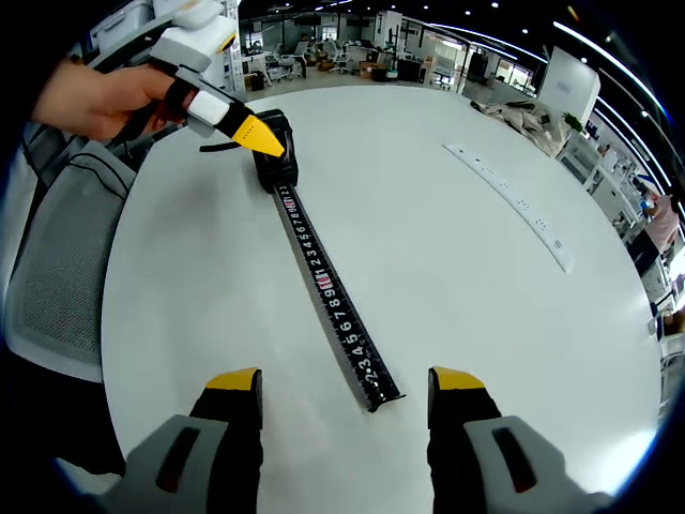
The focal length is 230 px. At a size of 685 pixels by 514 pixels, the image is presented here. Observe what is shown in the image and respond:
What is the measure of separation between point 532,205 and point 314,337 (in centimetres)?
39.3

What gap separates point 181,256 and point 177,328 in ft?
0.265

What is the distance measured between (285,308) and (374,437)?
0.120 m

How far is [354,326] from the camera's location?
0.515ft

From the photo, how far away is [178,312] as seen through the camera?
0.163 m

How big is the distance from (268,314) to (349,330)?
6.7 centimetres

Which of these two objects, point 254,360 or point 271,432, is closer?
point 271,432

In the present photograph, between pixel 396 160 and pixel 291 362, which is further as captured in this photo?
pixel 396 160

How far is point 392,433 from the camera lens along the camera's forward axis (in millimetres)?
126

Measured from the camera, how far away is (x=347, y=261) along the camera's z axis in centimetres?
20.0

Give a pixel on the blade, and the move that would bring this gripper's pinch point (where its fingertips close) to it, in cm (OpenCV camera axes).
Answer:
(326, 295), offset (-1.9, -3.9, 4.5)

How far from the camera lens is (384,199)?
0.247 meters

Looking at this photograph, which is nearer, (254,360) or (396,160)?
(254,360)

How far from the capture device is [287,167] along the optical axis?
0.224 meters

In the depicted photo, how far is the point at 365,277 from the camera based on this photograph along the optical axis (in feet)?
0.631

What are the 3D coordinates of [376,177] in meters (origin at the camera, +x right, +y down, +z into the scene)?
(0.037, -0.110, 0.270)

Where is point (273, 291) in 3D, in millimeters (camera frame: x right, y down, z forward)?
(-61, 23, 181)

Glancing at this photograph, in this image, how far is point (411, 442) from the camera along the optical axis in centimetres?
12.1
